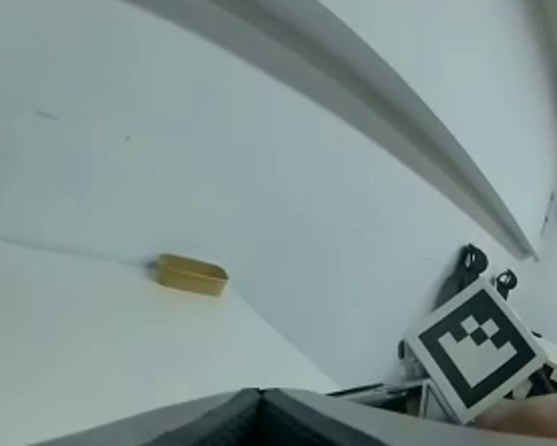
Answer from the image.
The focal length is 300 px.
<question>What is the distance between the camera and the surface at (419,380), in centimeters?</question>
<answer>16.5 cm</answer>
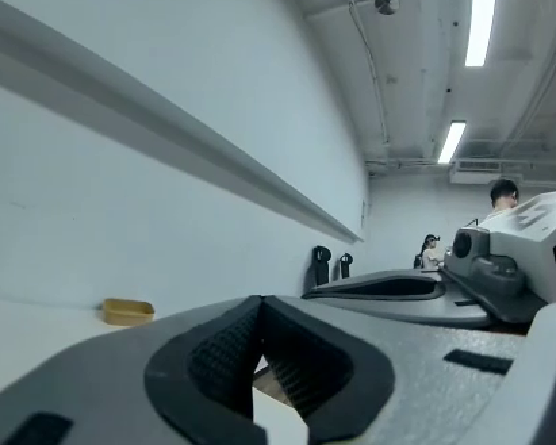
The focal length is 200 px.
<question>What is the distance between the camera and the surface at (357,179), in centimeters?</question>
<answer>353.6 cm</answer>
